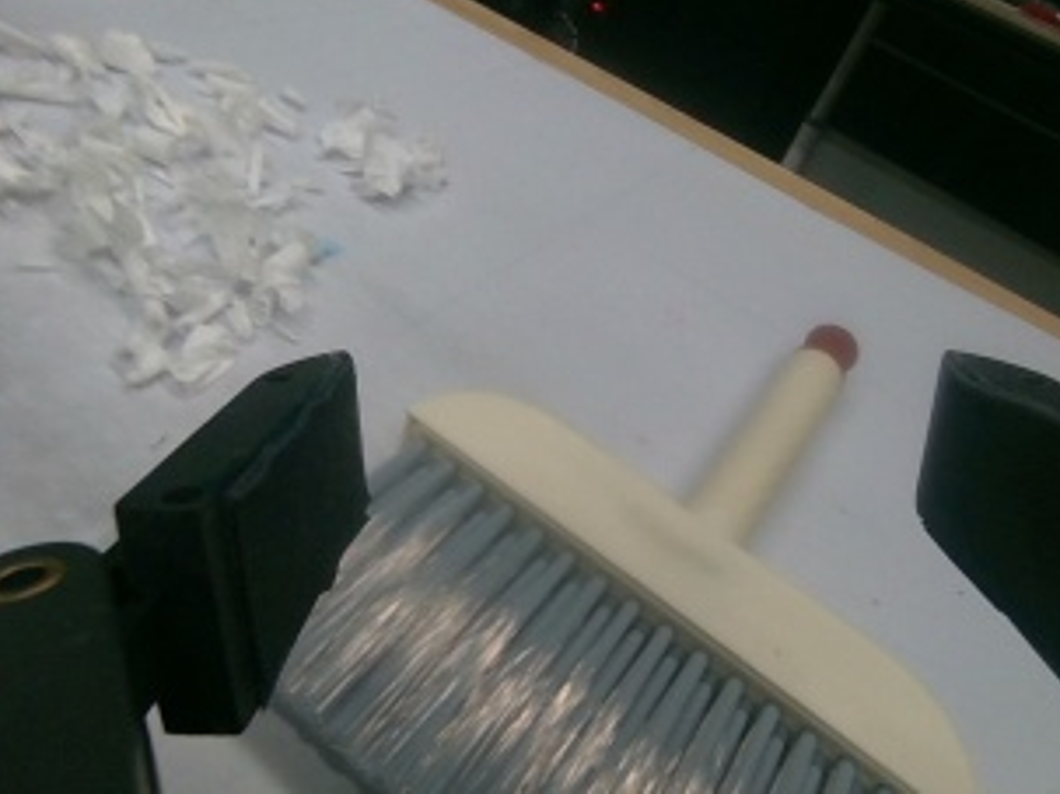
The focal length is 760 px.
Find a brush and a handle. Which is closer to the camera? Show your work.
Brush: at (554, 645), depth: about 17.6 cm
Handle: at (760, 452), depth: about 26.1 cm
Comparison: 17.6 < 26.1
Closer: brush
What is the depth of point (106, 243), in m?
0.239
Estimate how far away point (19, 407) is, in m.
0.187
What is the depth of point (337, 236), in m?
0.282
